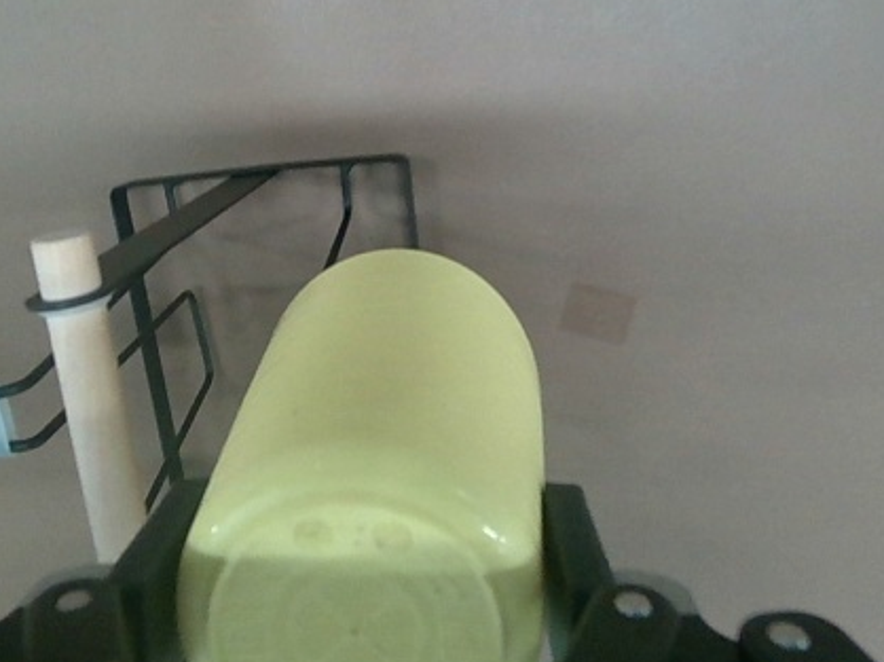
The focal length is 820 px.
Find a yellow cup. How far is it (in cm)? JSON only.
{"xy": [362, 591], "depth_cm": 11.8}
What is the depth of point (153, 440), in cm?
39.1
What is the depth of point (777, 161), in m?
0.342
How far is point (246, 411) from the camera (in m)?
0.145
